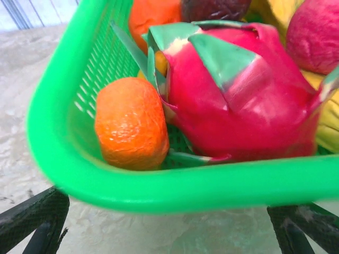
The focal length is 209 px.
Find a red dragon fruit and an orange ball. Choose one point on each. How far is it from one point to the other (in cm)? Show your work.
Red dragon fruit: pixel (238, 95), depth ≈ 11.0 cm
Orange ball: pixel (132, 123), depth ≈ 10.7 cm
Offset in the image plane ≈ 5.7 cm
Depth offset = 11.0 - 10.7 = 0.3 cm
Distance = sqrt(offset in the image plane^2 + depth offset^2) = sqrt(5.7^2 + 0.3^2) = 5.7 cm
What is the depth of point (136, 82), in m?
0.124
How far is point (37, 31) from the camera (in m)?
0.381
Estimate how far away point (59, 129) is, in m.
0.102
